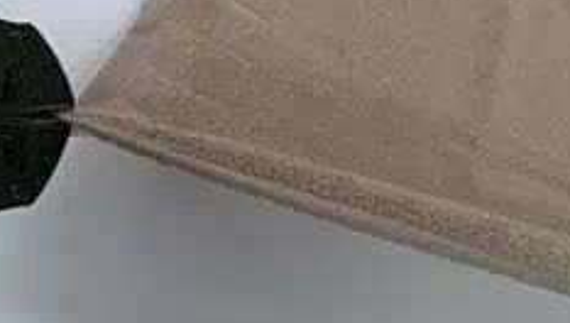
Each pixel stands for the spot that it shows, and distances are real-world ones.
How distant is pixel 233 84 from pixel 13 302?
0.147 metres

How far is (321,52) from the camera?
0.991 feet

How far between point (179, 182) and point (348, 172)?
90mm

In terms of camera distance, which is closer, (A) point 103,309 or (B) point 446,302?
(A) point 103,309

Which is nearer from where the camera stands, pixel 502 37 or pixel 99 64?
pixel 99 64

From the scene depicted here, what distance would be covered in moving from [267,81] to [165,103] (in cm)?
5.8

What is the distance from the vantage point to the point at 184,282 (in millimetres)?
249

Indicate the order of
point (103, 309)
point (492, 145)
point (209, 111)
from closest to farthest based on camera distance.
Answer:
point (103, 309)
point (209, 111)
point (492, 145)

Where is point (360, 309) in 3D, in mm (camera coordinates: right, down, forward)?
(37, 72, 272)

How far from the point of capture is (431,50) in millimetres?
327

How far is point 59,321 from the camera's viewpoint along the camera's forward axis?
228 mm

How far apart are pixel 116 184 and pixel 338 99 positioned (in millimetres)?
129

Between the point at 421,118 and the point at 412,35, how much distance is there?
2.14 inches

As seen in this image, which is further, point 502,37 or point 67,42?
point 502,37

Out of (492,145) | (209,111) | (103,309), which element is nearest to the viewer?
(103,309)

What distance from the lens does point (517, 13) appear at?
0.355 metres

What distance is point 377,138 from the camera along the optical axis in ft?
0.987

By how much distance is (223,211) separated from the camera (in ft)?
0.860

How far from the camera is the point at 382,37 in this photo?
318 mm

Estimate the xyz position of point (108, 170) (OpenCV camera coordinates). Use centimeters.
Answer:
(-8.5, 0.4, 25.0)

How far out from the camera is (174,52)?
274 millimetres

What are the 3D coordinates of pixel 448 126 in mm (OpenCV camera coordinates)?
(95, -21, 316)

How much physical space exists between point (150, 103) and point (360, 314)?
0.484 ft
